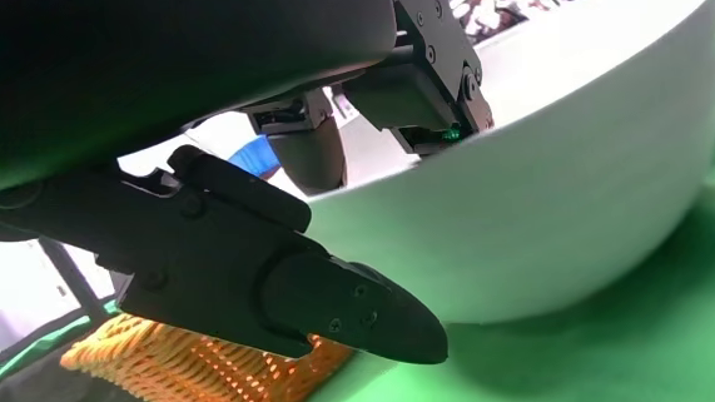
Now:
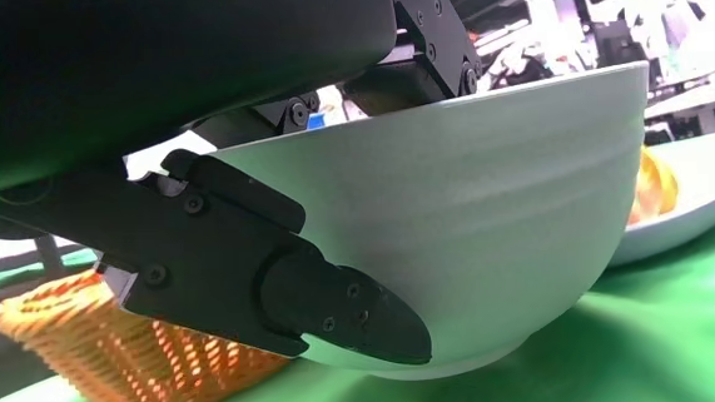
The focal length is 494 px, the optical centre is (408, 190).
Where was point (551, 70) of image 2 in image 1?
[526, 16]
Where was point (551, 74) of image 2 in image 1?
[527, 19]
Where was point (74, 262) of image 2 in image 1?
hidden
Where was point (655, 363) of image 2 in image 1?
out of view
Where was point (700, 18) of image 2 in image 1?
out of view
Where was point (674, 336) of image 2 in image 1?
out of view
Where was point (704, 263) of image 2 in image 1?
out of view
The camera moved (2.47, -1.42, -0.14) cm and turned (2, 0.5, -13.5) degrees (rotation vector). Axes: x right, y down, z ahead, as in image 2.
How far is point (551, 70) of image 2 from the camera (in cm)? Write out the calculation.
In image 1: (526, 16)
Lens distortion: small
Without the rotation = (526, 16) rotated by (-2, -0.5, 13.5) degrees = (555, 67)
Disparity in x = 555 - 551 = 4 px, too small to triangulate
Depth ≈ 273.9 cm
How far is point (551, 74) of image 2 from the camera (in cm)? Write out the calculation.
In image 1: (527, 19)
Lens distortion: small
Without the rotation = (527, 19) rotated by (-2, -0.5, 13.5) degrees = (555, 70)
Disparity in x = 555 - 551 = 4 px, too small to triangulate
Depth ≈ 274.2 cm
